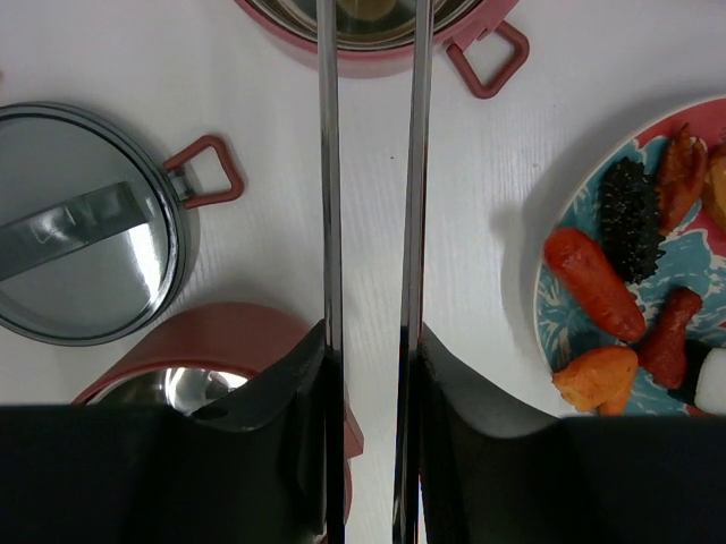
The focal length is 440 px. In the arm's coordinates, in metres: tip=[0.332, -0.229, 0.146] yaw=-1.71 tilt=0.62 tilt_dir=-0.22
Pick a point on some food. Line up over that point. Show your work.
Food: pixel (575, 260)
Where the gripper would land: (362, 252)
Offset right in the picture: about 0.108 m
Offset up in the picture: about 0.005 m
Picture right, in the arm's axes = (cos(yaw), sin(yaw)) = (cos(-1.71), sin(-1.71)) = (-0.139, -0.990)
Picture up, in the arm's axes = (-sin(yaw), cos(yaw)) = (0.990, -0.139)
Move = offset right * picture right + offset up * picture up = 0.108 * (-0.139, -0.990) + 0.005 * (0.990, -0.139) = (-0.010, -0.108) m
Target = tip + move = (0.332, -0.229) + (-0.010, -0.108) = (0.322, -0.337) m
Distance to move = sqrt((-0.010)^2 + (-0.108)^2) = 0.108 m
Lined up already (within 0.02 m)? 0.108 >= 0.02, so no
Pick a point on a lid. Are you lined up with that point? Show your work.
Lid: pixel (92, 257)
Where the gripper would land: (362, 252)
Offset right in the picture: about -0.159 m
Offset up in the picture: about 0.003 m
Picture right, in the arm's axes = (cos(yaw), sin(yaw)) = (cos(-1.71), sin(-1.71)) = (-0.139, -0.990)
Picture up, in the arm's axes = (-sin(yaw), cos(yaw)) = (0.990, -0.139)
Move = offset right * picture right + offset up * picture up = -0.159 * (-0.139, -0.990) + 0.003 * (0.990, -0.139) = (0.025, 0.157) m
Target = tip + move = (0.332, -0.229) + (0.025, 0.157) = (0.357, -0.072) m
Distance to move = sqrt(0.025^2 + 0.157^2) = 0.159 m
Lined up (within 0.02 m)? 0.159 >= 0.02, so no
